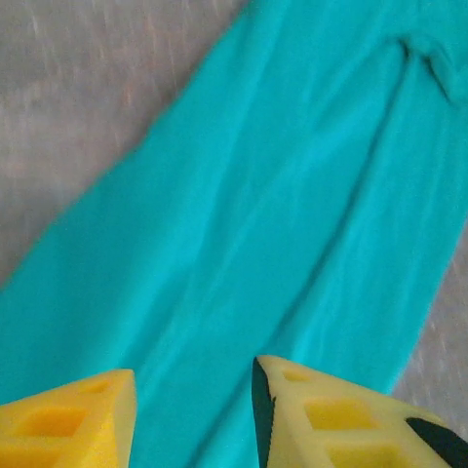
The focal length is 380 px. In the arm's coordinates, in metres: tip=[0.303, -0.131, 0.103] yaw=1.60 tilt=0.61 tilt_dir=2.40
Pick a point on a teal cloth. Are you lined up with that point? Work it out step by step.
Teal cloth: at (271, 195)
Going straight down, the gripper lands at: (111, 309)
Gap right in the picture ≈ 0.086 m
Gap up in the picture ≈ 0.053 m
Picture right, in the arm's axes = (cos(yaw), sin(yaw)) = (cos(1.60), sin(1.60)) = (-0.029, 1.000)
Picture up, in the arm's axes = (-sin(yaw), cos(yaw)) = (-1.000, -0.029)
Move = gap right × picture right + gap up × picture up = 0.086 × (-0.029, 1.000) + 0.053 × (-1.000, -0.029) = (-0.055, 0.084) m
Goal = tip + move = (0.303, -0.131) + (-0.055, 0.084) = (0.248, -0.047) m
Distance to move = √((-0.055)² + 0.084²) = 0.100 m
Lined up (within 0.02 m)? 0.100 ≥ 0.02, so no
